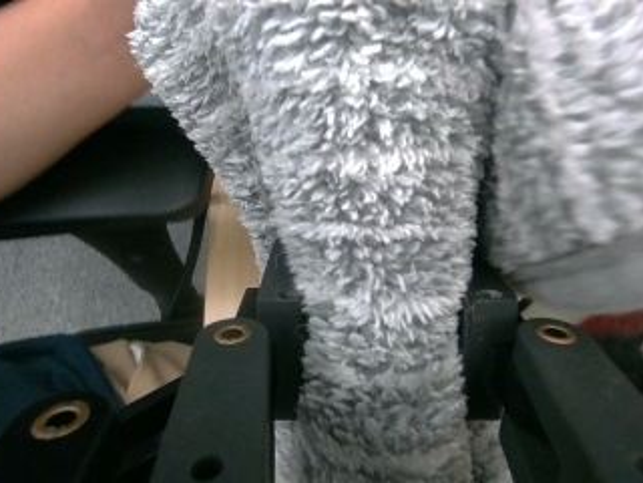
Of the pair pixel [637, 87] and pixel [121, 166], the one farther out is pixel [121, 166].
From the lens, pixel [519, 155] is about 6.9cm away.
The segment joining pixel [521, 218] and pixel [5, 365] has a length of 38.0cm.
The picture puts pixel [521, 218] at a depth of 7.5cm.
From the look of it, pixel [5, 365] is 32.7cm from the camera.
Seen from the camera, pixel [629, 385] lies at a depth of 5.9cm.
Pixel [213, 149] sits 9.1cm from the camera.
